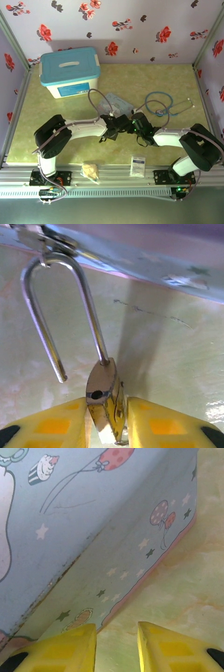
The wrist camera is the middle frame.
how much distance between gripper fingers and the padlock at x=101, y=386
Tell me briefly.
1.2 cm in a straight line.
